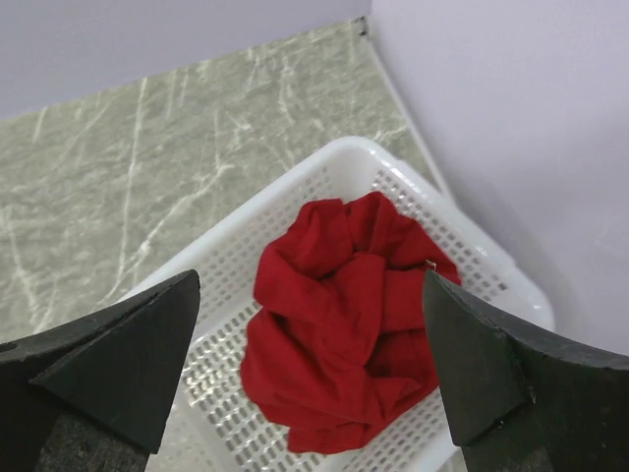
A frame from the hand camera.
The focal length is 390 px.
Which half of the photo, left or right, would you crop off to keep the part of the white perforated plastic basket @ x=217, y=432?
right

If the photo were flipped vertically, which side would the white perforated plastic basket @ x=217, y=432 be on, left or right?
left

